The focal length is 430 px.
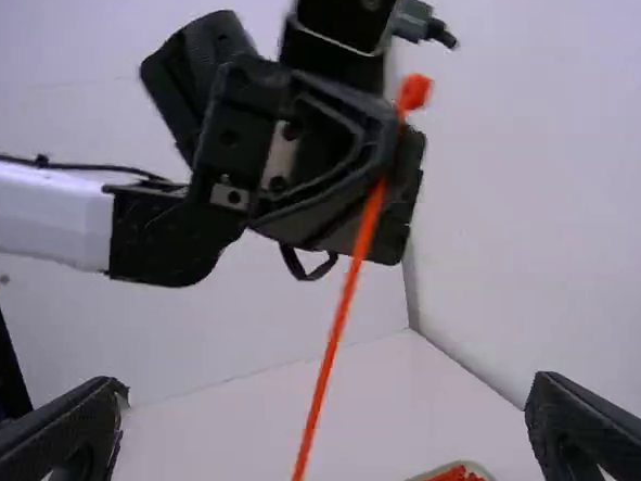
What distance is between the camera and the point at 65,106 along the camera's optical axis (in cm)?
71.5

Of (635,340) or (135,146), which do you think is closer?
(635,340)

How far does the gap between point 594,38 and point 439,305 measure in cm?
54.4

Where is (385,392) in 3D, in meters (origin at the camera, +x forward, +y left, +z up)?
(0.749, -0.115, -0.269)

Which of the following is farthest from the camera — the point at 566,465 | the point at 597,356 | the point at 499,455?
the point at 499,455

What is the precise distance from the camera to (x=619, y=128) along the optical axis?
46.2 centimetres

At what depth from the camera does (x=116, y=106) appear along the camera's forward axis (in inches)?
29.02

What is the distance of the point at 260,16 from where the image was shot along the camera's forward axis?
778 mm

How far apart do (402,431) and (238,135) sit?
59.9 centimetres

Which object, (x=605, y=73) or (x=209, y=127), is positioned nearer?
(x=209, y=127)

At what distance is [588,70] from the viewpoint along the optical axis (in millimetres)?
484

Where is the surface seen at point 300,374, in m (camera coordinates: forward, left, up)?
(0.848, 0.039, -0.266)

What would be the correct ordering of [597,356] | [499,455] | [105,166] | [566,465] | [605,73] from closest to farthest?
[566,465]
[605,73]
[597,356]
[499,455]
[105,166]

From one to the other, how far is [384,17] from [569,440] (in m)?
0.168

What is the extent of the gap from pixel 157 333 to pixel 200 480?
0.302 m

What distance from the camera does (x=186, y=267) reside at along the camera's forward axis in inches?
9.75

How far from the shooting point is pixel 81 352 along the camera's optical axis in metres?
0.778

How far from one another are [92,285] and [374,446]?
0.560 metres

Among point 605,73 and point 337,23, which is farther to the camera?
point 605,73

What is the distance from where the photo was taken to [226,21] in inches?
9.42

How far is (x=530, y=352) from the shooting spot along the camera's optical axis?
25.36 inches

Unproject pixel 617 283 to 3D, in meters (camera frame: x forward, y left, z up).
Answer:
(0.493, -0.350, -0.051)

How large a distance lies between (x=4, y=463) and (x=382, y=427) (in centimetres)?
66.7
